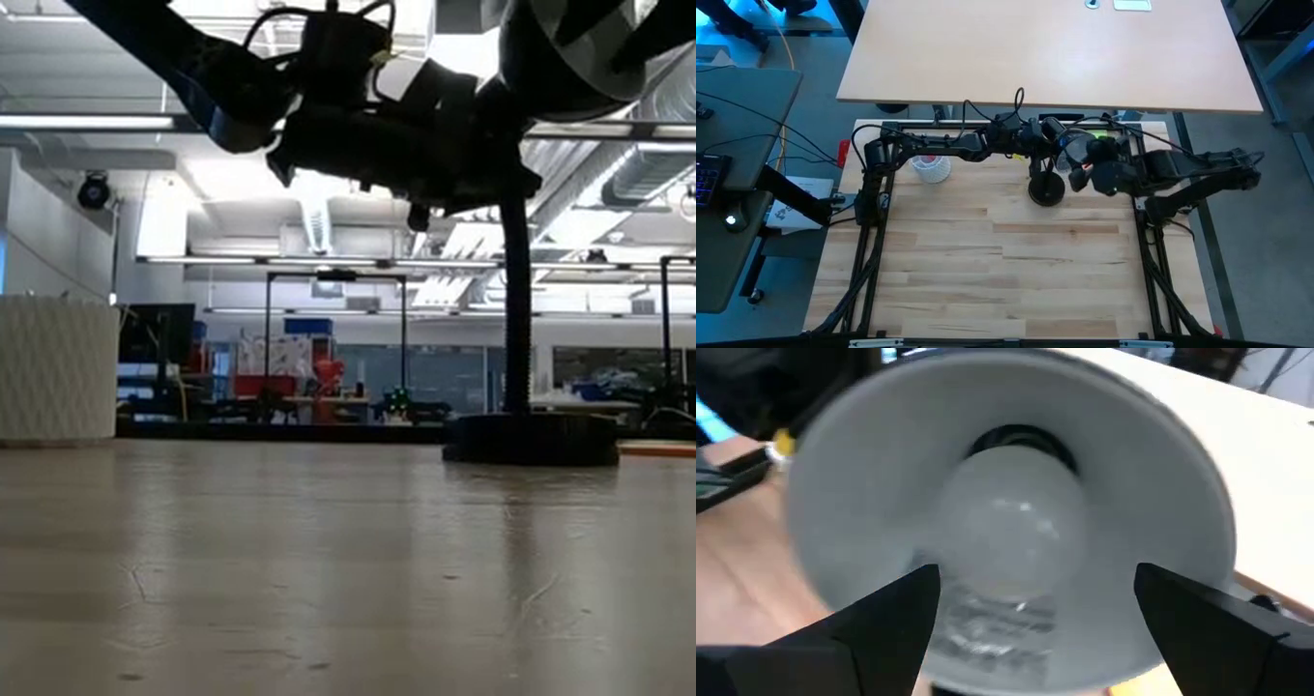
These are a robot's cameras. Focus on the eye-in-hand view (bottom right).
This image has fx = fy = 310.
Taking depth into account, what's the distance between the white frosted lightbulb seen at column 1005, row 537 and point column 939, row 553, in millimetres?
Around 30mm, point to point.
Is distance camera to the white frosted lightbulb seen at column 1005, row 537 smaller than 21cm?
yes
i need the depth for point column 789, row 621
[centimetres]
It's about 41.3cm away.
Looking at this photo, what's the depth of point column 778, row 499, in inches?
About 22.1in.
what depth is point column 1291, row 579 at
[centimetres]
That's 51.2cm.
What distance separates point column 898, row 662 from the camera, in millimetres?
Looks like 77mm.
